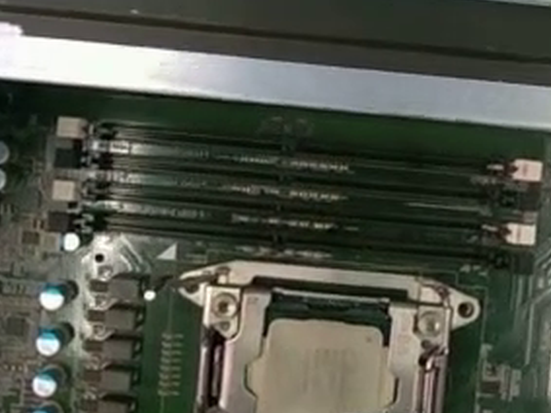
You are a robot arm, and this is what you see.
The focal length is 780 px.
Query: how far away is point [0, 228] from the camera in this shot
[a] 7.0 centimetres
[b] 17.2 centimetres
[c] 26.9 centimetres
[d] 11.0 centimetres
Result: c
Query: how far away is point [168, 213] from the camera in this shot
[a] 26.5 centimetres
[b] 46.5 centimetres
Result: a
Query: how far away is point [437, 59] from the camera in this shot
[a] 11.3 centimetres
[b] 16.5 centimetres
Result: a
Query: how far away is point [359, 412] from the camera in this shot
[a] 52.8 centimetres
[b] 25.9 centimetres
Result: b
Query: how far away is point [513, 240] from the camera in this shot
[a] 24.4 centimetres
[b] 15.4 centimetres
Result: a
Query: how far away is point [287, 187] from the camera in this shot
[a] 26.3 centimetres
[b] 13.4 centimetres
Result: a
